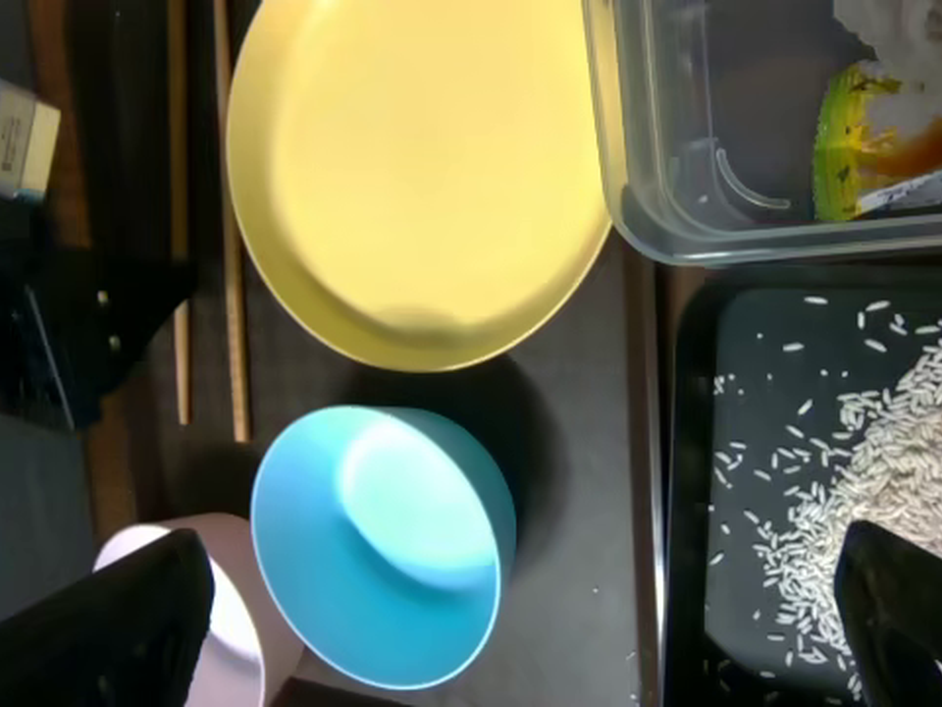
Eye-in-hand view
**Question:** Give the two-axis move, ignoring depth, that centers the gripper on the black tray at (719,647). I need it in cm.
**Answer:** 8 cm right and 14 cm down.

**Question:** The light blue bowl at (383,517) sits on which side of the fingers, left or right?
**Answer:** I'd say left.

**Question:** From the fingertips, how far forward (along the gripper axis) is the black tray at (719,647)? I need it in cm.
**Answer:** 11 cm forward.

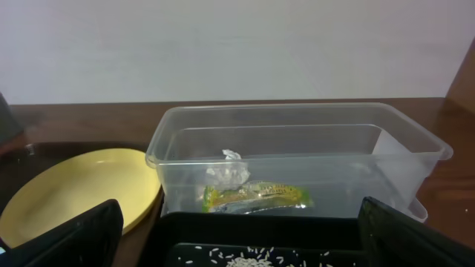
**Question:** The yellow plate at (106,174) sits on which side of the fingers, left or right?
**Answer:** I'd say left.

**Question:** From the fingertips, how far forward (along the gripper axis) is the yellow plate at (106,174)? I need it in cm.
**Answer:** 24 cm forward.

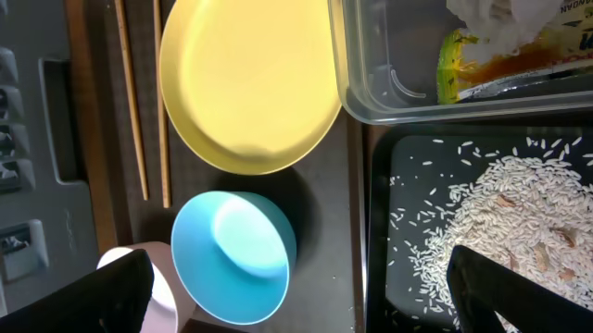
**Question:** The white tissue at (505,22) sits on which side of the fingers, left or right?
**Answer:** I'd say right.

**Question:** From the fingertips, how far forward (along the gripper axis) is the black tray at (406,141)? I need it in cm.
**Answer:** 15 cm forward.

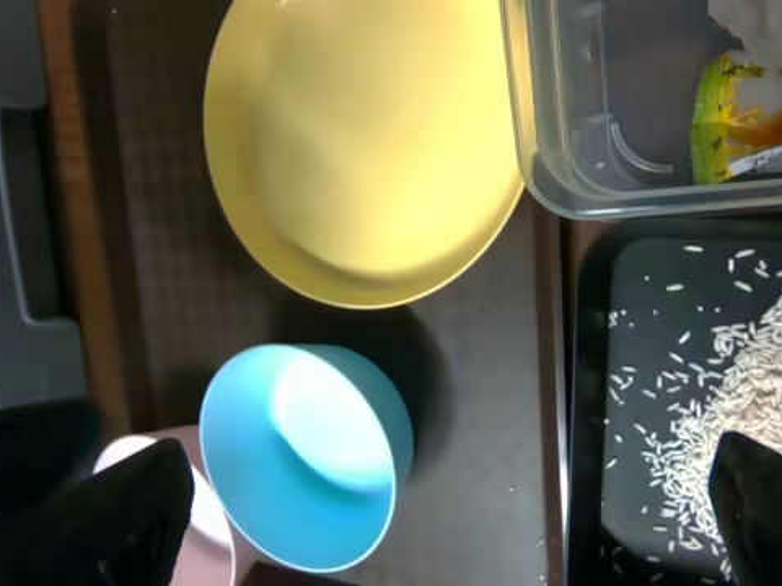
**Question:** The light blue bowl at (305,428) sits on which side of the fingers, left or right?
**Answer:** I'd say left.

**Question:** From the fingertips, how far forward (along the gripper axis) is the light blue bowl at (305,428)? I need it in cm.
**Answer:** 18 cm forward.

